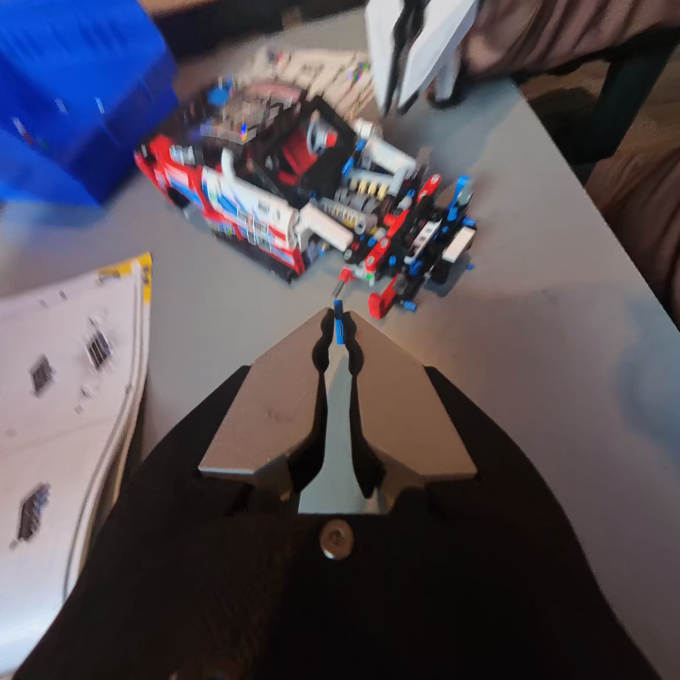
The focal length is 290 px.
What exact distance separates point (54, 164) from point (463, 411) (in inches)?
14.66

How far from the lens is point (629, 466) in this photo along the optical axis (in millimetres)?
139

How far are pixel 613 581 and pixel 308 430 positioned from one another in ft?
0.519

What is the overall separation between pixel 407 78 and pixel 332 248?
10.9cm

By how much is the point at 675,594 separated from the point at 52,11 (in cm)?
69.4

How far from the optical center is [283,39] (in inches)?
15.15

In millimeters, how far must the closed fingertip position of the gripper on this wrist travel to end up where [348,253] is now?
56

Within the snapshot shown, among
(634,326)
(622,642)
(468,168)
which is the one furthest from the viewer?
(468,168)

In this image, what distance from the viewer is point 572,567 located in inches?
1.96

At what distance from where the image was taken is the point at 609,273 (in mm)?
179

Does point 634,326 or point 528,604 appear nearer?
point 528,604

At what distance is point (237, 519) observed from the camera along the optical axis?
2.07 inches

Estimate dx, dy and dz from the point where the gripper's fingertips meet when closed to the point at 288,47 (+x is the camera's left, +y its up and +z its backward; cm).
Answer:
(6.7, 36.6, -22.0)

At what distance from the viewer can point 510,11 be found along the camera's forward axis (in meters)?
0.216

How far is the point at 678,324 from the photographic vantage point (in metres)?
0.191

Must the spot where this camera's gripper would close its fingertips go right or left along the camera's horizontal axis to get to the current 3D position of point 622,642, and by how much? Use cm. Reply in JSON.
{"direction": "right", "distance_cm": 4.2}

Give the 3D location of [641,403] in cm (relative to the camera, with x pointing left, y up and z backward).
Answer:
(-15.7, -3.3, -14.8)

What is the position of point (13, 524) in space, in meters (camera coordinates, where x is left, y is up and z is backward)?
(0.173, -0.098, -0.151)

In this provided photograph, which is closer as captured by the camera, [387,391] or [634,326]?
[387,391]

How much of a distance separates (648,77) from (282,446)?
53.6 cm

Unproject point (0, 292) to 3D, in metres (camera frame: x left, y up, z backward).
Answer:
(0.331, 0.046, -0.279)

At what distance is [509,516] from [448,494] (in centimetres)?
1.1

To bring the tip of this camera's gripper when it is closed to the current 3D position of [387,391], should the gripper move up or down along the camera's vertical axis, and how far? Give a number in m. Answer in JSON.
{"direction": "down", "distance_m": 0.031}

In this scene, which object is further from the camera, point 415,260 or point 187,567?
point 415,260

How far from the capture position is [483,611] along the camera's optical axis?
0.042 m

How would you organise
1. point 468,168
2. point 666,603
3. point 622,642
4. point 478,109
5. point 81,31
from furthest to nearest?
point 81,31, point 478,109, point 468,168, point 666,603, point 622,642

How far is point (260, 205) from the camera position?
0.192m
